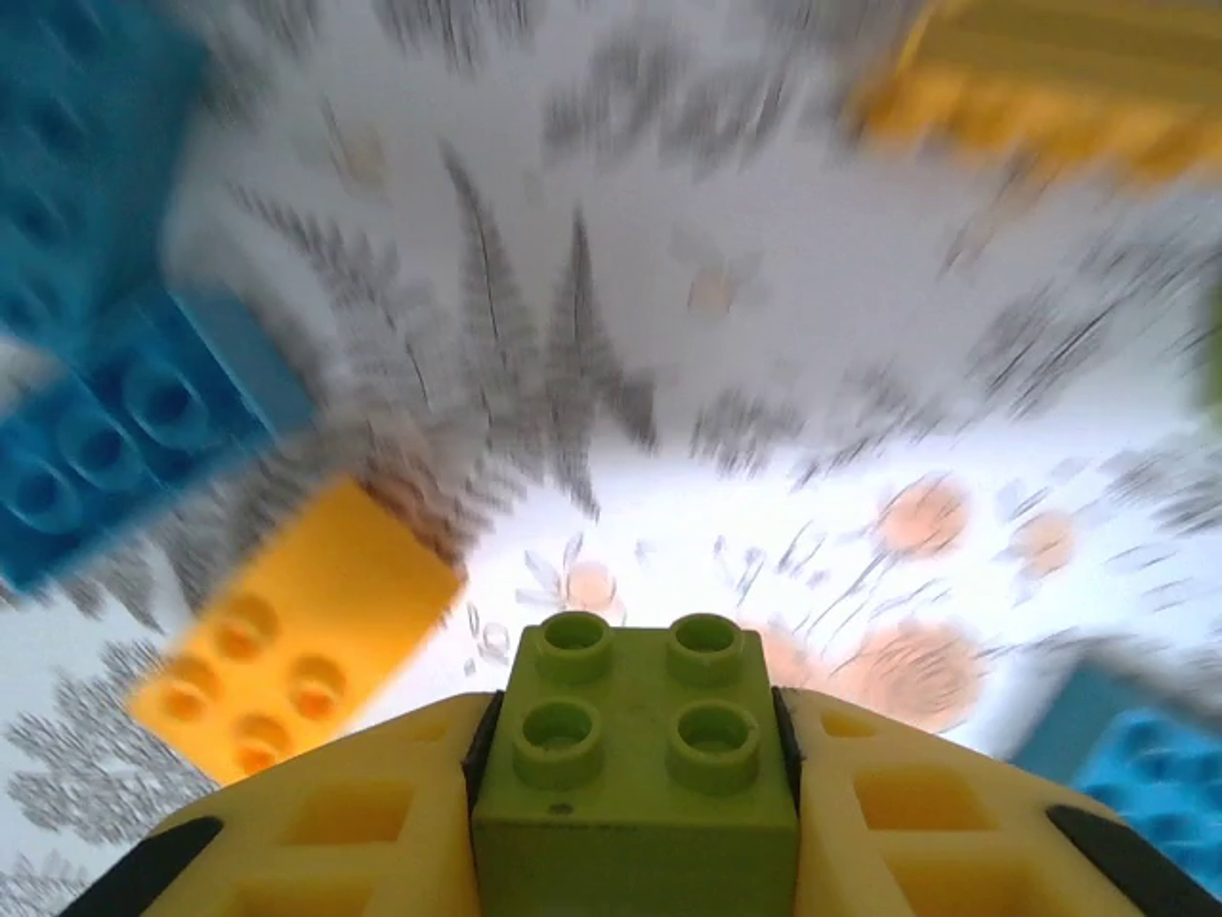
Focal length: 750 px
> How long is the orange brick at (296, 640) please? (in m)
approximately 0.056 metres
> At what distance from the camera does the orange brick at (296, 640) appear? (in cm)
approximately 12.6 centimetres
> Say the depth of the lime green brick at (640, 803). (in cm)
approximately 7.0 centimetres
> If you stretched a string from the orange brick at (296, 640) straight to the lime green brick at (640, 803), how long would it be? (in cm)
approximately 8.0 centimetres
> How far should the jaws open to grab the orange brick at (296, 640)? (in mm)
approximately 31 millimetres
